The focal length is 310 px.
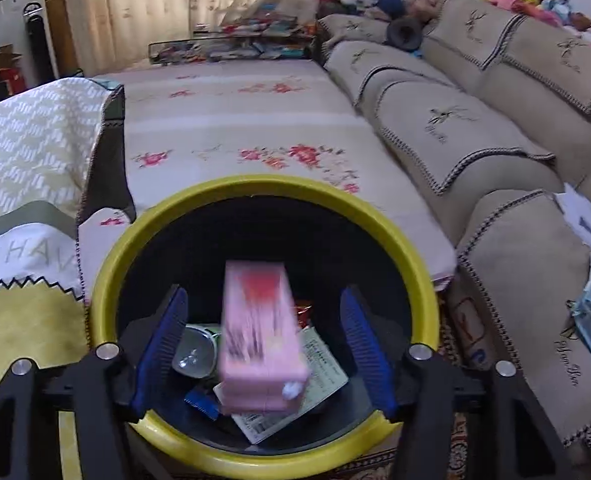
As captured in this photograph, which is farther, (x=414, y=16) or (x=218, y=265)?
(x=414, y=16)

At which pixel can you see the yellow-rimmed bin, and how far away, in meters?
(417, 258), 0.218 meters

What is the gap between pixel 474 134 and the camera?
796 millimetres

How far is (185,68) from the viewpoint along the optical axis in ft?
6.05

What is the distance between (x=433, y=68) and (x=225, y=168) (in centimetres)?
126.4

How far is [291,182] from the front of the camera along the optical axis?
0.860 feet

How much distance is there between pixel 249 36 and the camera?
6.342 feet

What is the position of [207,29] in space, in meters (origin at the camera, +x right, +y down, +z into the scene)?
(-0.690, -1.727, 2.043)

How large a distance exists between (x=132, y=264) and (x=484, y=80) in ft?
5.39

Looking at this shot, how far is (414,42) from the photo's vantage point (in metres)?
1.55

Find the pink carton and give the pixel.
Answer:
(261,333)

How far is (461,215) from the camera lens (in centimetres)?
79.6

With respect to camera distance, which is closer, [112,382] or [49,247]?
[112,382]

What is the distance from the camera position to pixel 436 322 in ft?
0.60

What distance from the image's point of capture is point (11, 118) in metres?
0.22

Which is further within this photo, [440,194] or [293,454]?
[440,194]

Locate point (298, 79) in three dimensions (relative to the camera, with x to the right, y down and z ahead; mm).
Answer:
(37, -990, 1733)

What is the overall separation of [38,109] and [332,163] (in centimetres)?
100.2

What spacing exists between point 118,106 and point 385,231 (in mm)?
390
